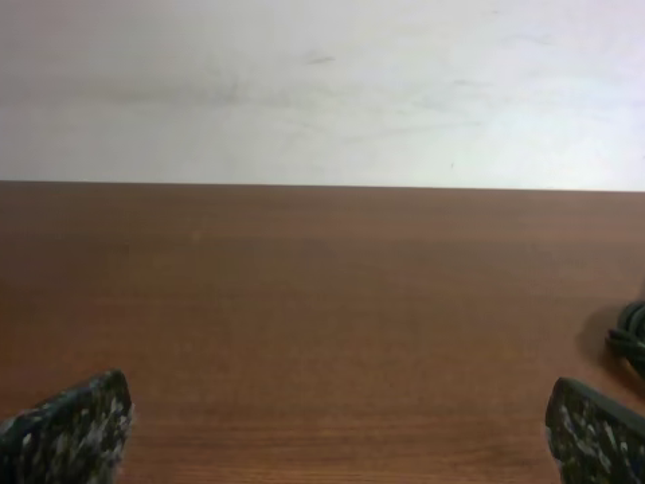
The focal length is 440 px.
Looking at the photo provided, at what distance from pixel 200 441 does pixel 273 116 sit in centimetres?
42.1

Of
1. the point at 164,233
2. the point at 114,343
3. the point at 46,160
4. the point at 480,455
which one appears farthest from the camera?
the point at 46,160

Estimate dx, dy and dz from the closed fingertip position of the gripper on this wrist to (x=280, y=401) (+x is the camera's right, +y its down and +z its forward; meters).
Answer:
(-0.034, 0.078, 0.212)

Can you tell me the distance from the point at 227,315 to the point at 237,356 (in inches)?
2.10

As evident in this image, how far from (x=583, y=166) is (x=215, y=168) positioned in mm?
517

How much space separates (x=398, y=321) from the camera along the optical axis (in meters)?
0.376

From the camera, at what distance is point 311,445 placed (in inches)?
10.87

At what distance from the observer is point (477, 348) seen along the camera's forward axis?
344 mm

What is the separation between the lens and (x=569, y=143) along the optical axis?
57.4 cm

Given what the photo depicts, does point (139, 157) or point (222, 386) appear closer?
point (222, 386)

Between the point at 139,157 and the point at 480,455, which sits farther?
the point at 139,157

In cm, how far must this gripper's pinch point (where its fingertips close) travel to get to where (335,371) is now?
24.2

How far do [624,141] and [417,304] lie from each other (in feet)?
1.362

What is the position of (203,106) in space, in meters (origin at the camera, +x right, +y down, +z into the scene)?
(-0.156, -0.178, 0.583)

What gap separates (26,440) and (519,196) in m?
0.619

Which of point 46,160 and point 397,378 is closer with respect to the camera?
point 397,378

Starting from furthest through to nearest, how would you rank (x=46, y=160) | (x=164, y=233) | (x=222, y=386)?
1. (x=46, y=160)
2. (x=164, y=233)
3. (x=222, y=386)

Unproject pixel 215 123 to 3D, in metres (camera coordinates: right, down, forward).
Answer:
(-0.142, -0.159, 0.592)

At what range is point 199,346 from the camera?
1.167 feet

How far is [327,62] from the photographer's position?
1.789 feet

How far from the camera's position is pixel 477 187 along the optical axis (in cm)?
61.4

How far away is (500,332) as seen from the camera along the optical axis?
1.182 feet

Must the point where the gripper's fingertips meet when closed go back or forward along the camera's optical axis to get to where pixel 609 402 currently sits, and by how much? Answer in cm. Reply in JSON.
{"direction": "back", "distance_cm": 1.8}

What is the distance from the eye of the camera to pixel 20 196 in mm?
605

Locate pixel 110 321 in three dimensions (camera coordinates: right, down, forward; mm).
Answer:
(-181, 69, 383)

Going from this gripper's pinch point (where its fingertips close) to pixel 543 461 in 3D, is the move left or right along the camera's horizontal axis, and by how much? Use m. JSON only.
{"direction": "right", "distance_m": 0.132}

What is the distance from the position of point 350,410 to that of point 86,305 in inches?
10.26
